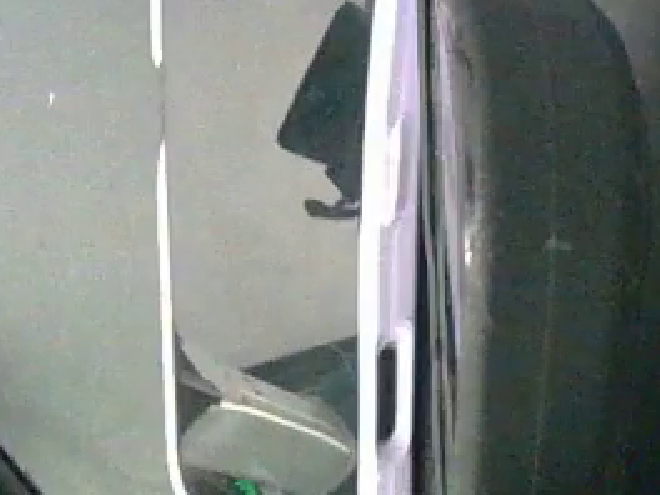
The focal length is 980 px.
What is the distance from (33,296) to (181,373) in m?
0.110

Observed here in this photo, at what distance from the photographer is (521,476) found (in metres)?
0.069

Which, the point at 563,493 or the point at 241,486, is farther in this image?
the point at 241,486

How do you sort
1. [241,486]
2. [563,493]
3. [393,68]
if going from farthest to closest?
[241,486] → [393,68] → [563,493]

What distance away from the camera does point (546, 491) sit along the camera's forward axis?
0.069m

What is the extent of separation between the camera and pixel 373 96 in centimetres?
16.3

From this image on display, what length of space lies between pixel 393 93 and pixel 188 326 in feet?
0.288

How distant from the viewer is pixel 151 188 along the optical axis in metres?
0.255

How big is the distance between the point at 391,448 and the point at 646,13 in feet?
0.297

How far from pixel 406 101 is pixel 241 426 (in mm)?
87

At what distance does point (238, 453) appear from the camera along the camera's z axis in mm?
218

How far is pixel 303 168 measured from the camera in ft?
0.599

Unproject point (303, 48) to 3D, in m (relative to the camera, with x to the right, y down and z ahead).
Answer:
(-0.004, -0.035, 0.176)

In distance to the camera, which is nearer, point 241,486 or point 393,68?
point 393,68

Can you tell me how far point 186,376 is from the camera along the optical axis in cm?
23.1

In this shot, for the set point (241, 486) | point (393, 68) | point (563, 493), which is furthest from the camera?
point (241, 486)

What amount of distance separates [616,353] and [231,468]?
167 millimetres

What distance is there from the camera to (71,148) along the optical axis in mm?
288

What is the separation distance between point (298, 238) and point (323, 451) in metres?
0.042

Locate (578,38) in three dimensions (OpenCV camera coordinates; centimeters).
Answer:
(1.8, -1.5, 6.7)

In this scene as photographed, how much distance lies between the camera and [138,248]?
264mm

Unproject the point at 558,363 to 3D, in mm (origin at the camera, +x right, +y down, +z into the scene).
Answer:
(16, 8, 66)

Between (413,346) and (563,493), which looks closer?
(563,493)
